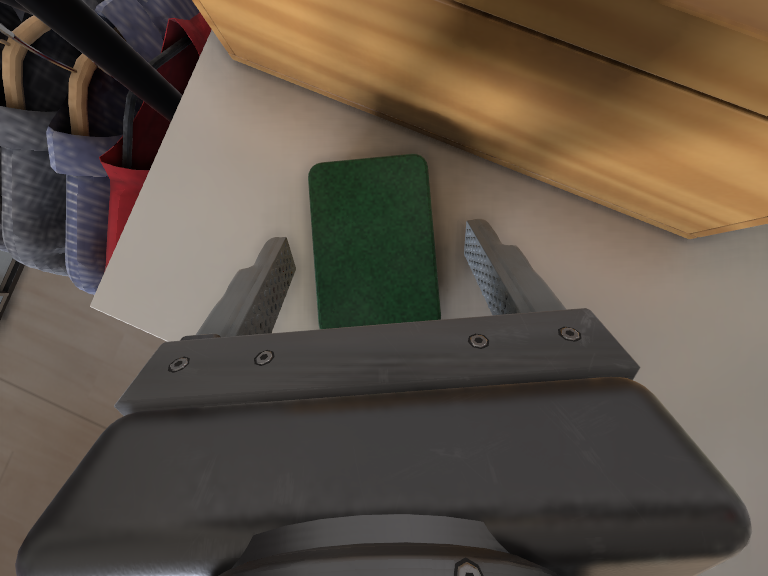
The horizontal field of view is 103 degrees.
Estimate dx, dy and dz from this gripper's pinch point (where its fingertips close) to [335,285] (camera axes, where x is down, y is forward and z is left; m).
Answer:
(0.021, 0.000, 0.022)

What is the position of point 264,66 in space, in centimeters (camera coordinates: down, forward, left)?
(-14.0, 19.5, 7.5)

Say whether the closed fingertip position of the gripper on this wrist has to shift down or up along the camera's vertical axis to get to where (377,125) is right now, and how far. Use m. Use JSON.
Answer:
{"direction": "up", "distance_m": 0.081}

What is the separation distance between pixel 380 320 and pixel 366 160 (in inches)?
3.35

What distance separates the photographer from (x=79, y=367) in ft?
3.866

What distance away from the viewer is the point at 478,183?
0.194m

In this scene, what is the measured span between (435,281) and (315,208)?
0.074 metres

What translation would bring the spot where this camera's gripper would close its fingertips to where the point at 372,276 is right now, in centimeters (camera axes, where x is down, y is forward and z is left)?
(1.6, 0.0, 0.3)

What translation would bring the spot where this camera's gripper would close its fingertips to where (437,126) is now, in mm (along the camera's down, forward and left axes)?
(-72, 18, -35)

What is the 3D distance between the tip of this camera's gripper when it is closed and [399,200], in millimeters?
26

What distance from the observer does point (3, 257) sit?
114.1cm

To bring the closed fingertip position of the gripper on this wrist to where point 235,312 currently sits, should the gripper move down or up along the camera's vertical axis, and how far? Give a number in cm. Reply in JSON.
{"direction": "down", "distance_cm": 3.1}

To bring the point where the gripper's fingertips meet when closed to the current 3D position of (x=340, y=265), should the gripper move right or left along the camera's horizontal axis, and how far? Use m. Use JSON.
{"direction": "left", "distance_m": 0.020}

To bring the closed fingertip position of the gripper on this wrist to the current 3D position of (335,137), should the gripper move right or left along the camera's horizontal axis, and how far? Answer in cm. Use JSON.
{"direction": "left", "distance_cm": 2.8}

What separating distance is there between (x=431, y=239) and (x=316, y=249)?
0.061m

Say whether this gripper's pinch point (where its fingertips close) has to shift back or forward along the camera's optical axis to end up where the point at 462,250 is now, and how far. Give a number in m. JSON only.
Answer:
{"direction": "forward", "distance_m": 0.030}

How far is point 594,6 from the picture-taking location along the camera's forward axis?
91 mm

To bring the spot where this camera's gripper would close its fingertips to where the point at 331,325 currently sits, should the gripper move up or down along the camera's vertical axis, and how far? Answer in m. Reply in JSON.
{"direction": "down", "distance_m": 0.042}

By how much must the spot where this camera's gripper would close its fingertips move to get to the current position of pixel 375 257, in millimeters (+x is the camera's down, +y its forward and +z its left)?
(6, 0, 1)

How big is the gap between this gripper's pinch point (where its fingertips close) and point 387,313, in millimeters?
36
